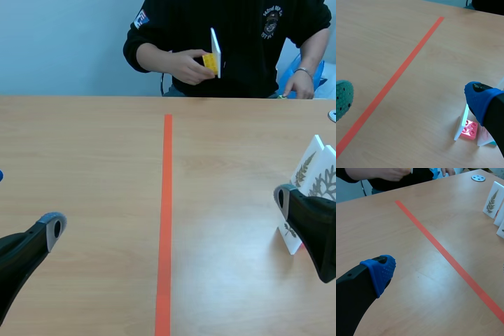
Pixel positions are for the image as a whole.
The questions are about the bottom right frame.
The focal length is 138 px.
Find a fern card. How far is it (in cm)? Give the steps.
Pixel: (493, 200)
Endpoints: (488, 215), (501, 184)
Size in the image = √((501 - 488)² + (215 - 184)²) = 34 px
Actual size ≈ 11.2 cm
Distance from the camera = focal length × actual size / size in the image = 138 × 11.2 / 34 = 45.5 cm
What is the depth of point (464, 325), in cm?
27.6
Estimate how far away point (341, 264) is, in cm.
34.9
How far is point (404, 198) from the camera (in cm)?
56.4
